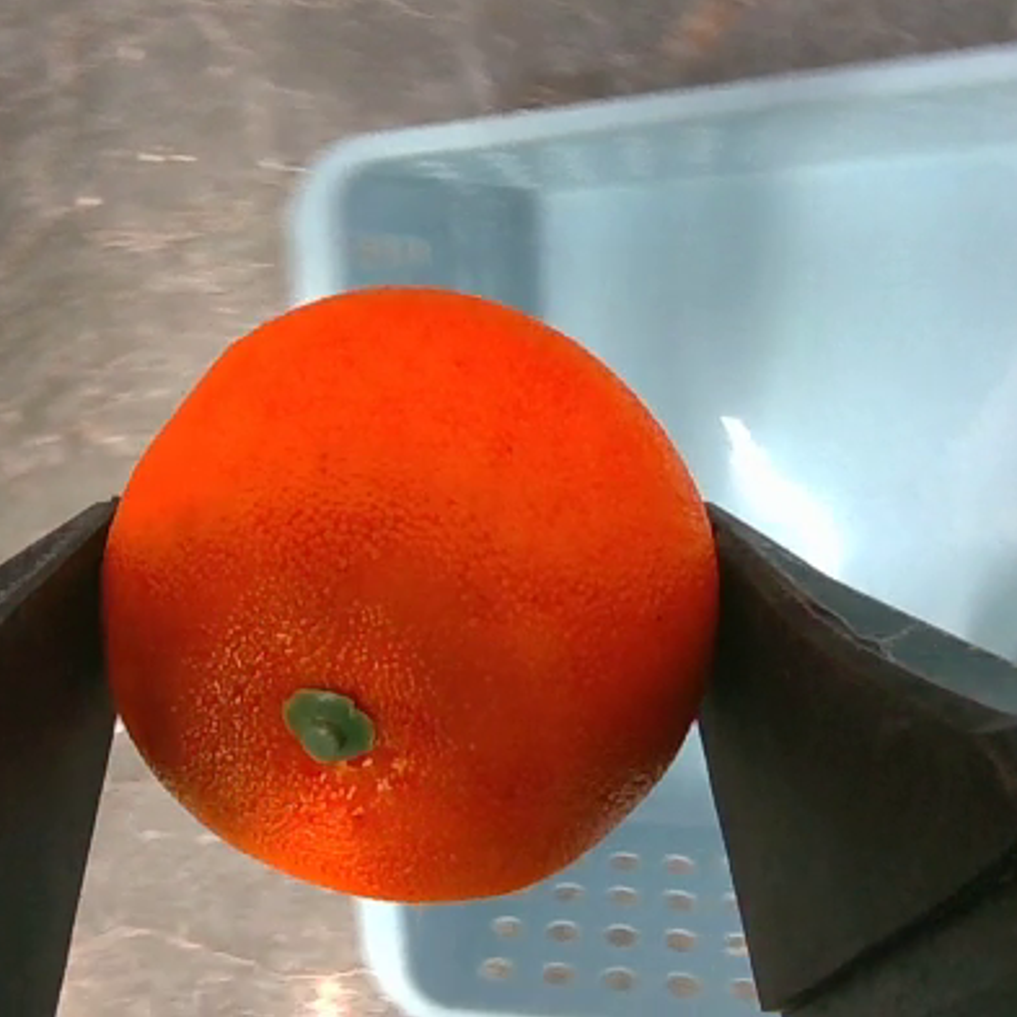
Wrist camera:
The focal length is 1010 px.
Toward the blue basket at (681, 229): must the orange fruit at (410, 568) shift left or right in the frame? right
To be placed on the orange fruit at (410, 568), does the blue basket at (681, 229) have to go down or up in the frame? down
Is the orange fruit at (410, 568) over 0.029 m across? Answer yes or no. yes
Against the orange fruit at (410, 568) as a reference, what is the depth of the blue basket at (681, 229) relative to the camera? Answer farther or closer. farther
